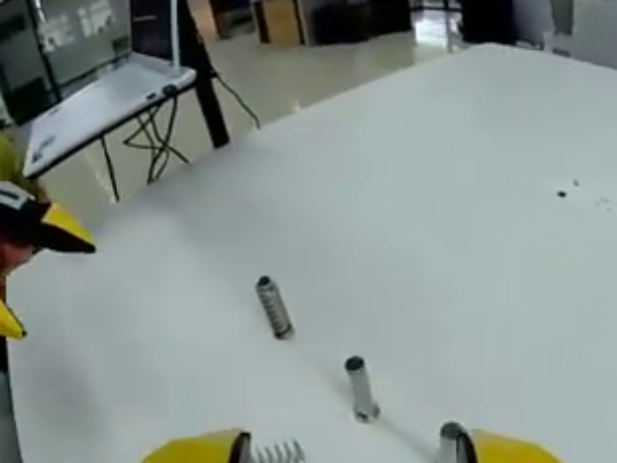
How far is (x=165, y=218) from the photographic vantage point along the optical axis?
0.540 m

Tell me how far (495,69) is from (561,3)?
1.263 metres

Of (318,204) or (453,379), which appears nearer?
(453,379)

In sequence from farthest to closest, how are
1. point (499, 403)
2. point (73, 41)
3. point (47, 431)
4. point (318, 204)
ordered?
point (73, 41), point (318, 204), point (47, 431), point (499, 403)

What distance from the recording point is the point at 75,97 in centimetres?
70.2

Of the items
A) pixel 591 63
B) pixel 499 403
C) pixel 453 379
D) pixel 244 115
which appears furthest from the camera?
pixel 244 115

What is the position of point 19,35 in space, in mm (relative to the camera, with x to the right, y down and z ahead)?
(-3988, -2685, 4363)

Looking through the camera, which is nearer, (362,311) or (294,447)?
(294,447)

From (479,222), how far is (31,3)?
643.5 cm

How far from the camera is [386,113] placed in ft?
2.224

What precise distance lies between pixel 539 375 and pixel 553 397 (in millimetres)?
21

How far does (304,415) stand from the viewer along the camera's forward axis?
273 mm

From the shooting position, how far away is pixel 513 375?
0.849 ft

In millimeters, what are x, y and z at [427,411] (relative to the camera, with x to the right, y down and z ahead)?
(77, 118, 255)

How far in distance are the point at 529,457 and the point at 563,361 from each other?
226mm

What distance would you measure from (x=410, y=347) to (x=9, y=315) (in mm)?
277

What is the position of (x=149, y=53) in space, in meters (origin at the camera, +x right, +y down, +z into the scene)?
(-0.262, -0.290, 0.619)

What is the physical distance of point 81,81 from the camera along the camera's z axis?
195.07 inches

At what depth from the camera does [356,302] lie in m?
0.350

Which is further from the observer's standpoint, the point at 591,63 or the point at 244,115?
the point at 244,115

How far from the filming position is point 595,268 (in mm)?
316

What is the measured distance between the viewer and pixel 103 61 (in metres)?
5.029

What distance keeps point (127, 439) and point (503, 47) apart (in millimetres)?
1140
